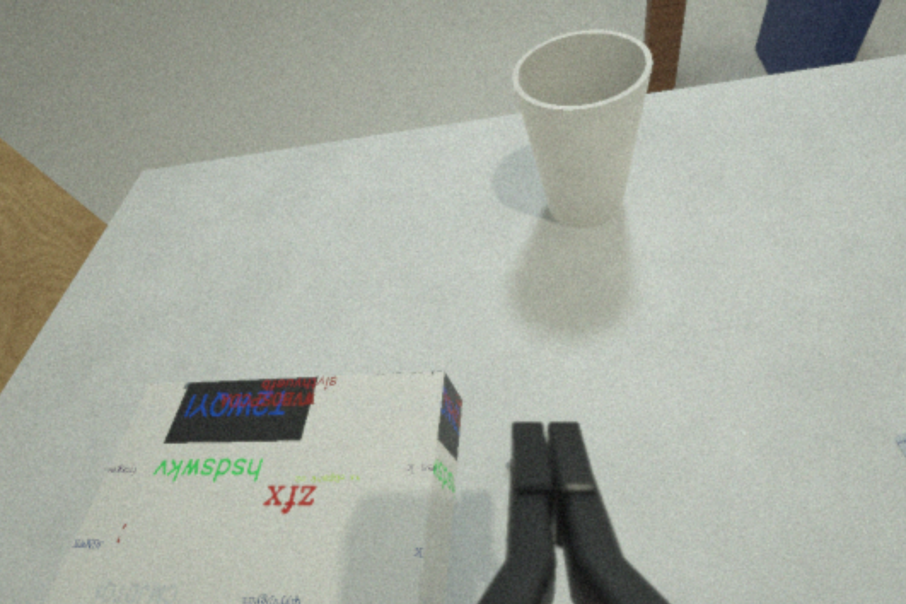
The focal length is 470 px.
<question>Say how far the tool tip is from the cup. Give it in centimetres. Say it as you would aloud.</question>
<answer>twenty centimetres</answer>
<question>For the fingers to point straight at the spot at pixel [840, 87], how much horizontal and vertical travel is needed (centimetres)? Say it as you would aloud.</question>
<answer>right twenty-five centimetres; up eight centimetres</answer>
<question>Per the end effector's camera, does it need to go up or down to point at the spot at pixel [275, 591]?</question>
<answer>down</answer>
